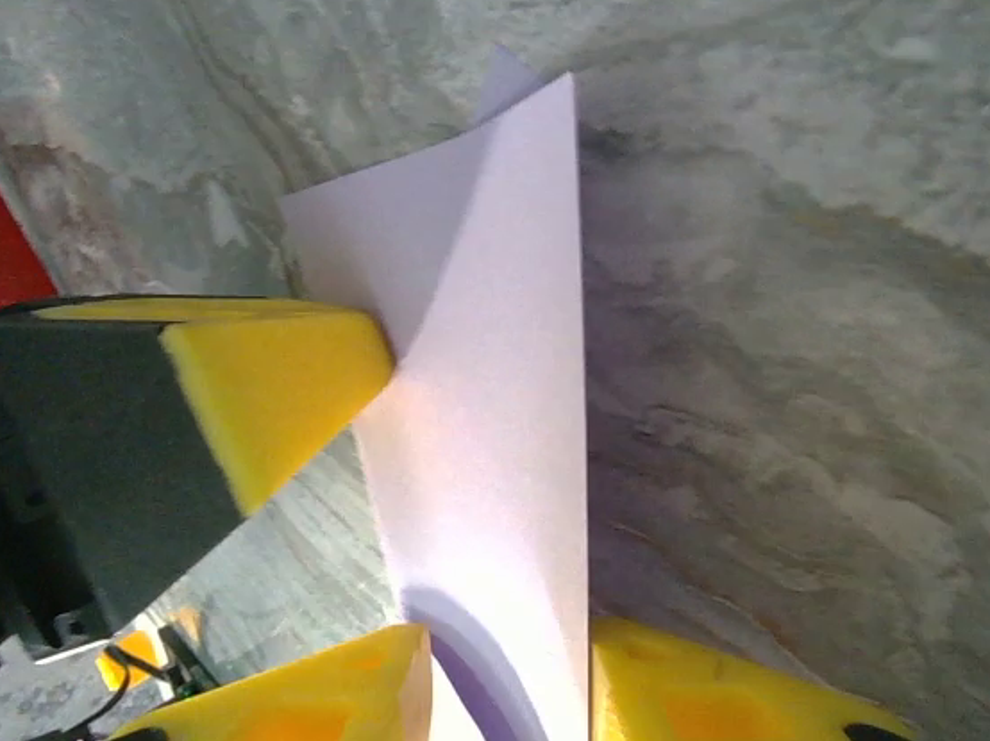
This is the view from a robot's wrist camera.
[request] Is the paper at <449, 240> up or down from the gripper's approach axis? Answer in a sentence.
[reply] In the end effector's frame, the vertical direction toward the paper at <449, 240> is up.
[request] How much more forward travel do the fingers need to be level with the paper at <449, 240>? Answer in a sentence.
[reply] The forward offset of the paper at <449, 240> from the gripper's fingertips along the approach axis is 4.3cm.
